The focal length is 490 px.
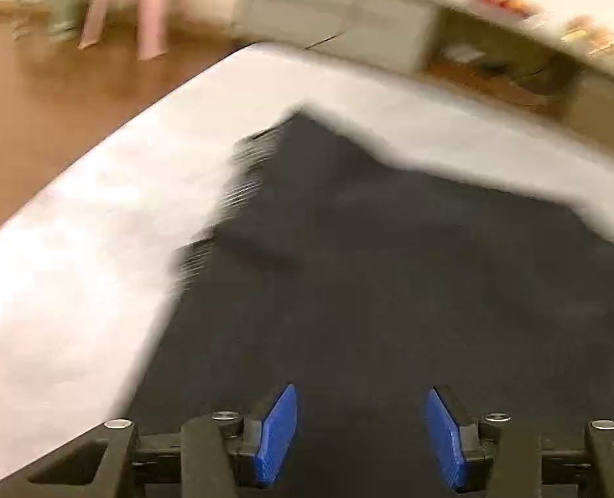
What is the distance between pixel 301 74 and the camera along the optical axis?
51.7 centimetres

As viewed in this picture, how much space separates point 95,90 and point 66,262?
1.568 m

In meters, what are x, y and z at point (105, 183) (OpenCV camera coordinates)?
(-0.138, -0.045, 0.311)

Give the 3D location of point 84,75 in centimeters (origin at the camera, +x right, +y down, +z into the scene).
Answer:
(-86.0, -66.5, 164.8)

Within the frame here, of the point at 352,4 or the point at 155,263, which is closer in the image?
the point at 155,263

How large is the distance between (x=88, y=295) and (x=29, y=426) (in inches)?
3.16

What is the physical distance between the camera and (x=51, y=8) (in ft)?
5.813

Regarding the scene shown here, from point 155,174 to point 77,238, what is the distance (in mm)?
80

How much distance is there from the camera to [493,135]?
493mm

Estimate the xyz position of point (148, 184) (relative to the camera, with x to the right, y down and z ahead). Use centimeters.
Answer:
(-10.8, -4.4, 31.9)

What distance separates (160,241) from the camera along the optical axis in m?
0.280

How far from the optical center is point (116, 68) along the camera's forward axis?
172.6 centimetres

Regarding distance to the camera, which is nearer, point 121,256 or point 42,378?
point 42,378

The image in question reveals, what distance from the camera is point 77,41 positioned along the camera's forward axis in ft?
6.172

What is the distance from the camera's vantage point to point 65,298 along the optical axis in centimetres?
23.5

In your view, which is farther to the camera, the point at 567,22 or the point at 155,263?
the point at 567,22

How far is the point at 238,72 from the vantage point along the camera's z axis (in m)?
0.493

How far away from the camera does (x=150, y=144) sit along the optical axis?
35.6 centimetres

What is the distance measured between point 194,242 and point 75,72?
5.802 ft

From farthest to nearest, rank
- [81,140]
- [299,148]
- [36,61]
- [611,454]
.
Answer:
1. [36,61]
2. [81,140]
3. [299,148]
4. [611,454]

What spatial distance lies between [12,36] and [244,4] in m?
1.349

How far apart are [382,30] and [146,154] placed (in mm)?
1326

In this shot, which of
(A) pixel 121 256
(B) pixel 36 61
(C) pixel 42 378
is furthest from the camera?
(B) pixel 36 61
